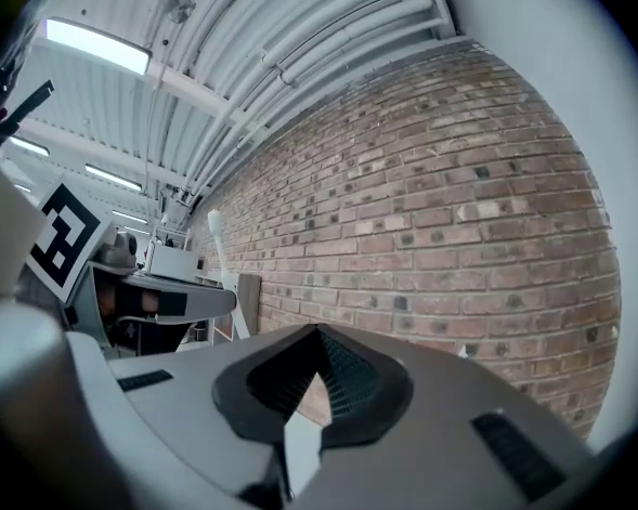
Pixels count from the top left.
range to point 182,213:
312.8 cm
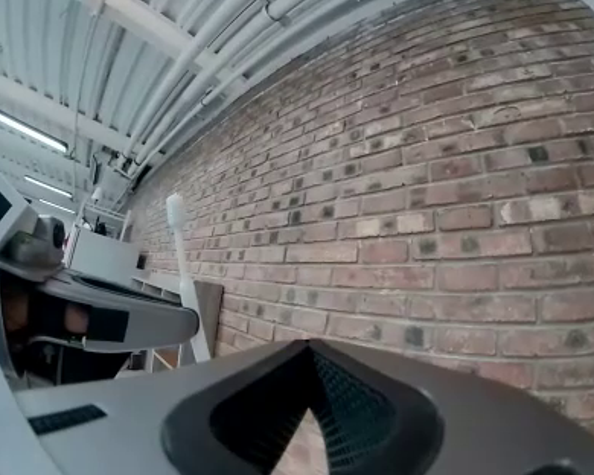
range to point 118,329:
10.8 cm
